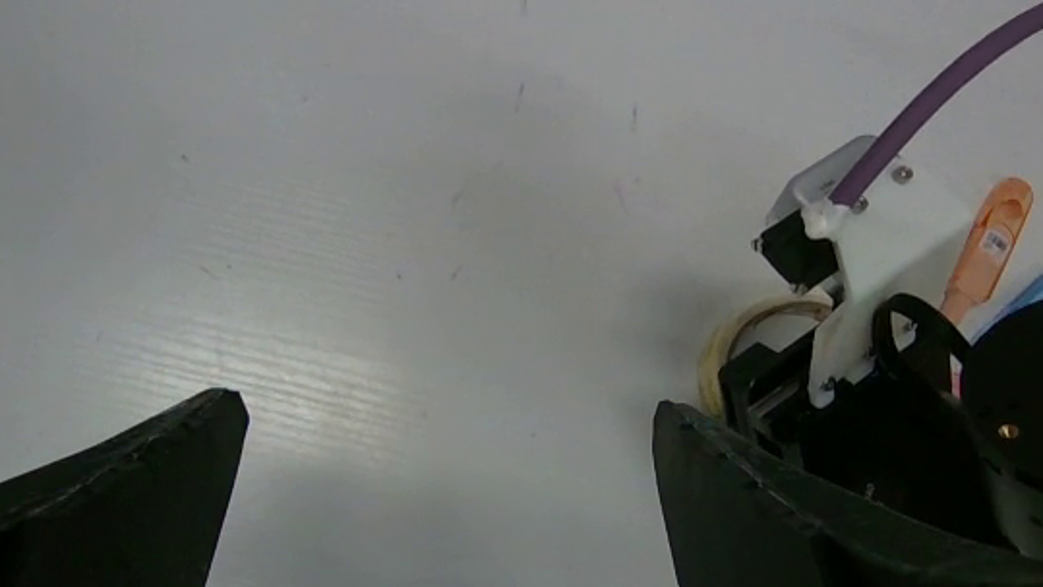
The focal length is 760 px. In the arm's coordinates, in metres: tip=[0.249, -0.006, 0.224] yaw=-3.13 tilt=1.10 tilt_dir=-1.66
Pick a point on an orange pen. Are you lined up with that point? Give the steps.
Orange pen: at (1005, 210)
Where the gripper would land if lowered vertically: (368, 458)
Offset right in the picture ≈ 0.364 m
Offset up in the picture ≈ 0.148 m
Picture right, in the arm's axes = (cos(yaw), sin(yaw)) = (cos(-3.13), sin(-3.13)) = (-1.000, -0.012)
Picture up, in the arm's axes = (-sin(yaw), cos(yaw)) = (0.012, -1.000)
Move = offset right × picture right + offset up × picture up = 0.364 × (-1.000, -0.012) + 0.148 × (0.012, -1.000) = (-0.362, -0.152) m
New position = tip + move = (0.249, -0.006) + (-0.362, -0.152) = (-0.113, -0.158) m
Distance to move = √((-0.362)² + (-0.152)²) = 0.393 m
Lined up (within 0.02 m)? 0.393 ≥ 0.02, so no
